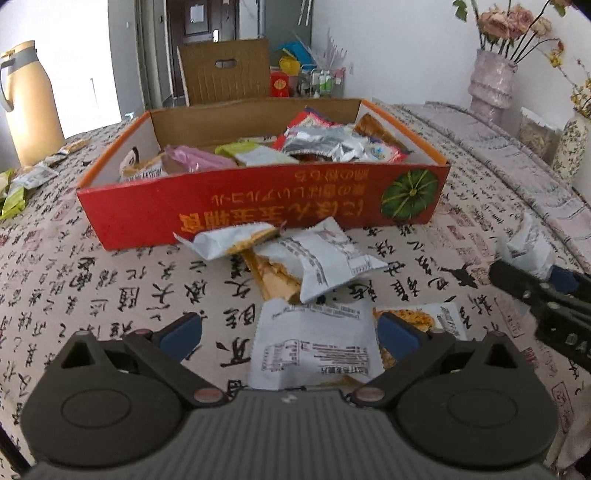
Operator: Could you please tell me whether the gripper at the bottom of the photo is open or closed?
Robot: It is open.
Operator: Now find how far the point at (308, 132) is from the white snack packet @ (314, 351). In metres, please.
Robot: They're about 0.224 metres apart.
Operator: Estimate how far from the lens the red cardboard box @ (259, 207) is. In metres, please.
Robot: Roughly 0.211 metres from the viewpoint.
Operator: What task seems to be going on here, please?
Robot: It looks like snack packets are being moved between the table and the red box.
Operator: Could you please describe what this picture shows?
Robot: A gripper is facing several snack packets on a table covered with a patterned cloth, with a red cardboard box holding more packets behind them and vases of flowers to the right.
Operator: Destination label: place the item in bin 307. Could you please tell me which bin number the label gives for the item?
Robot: The label gives bin 307.
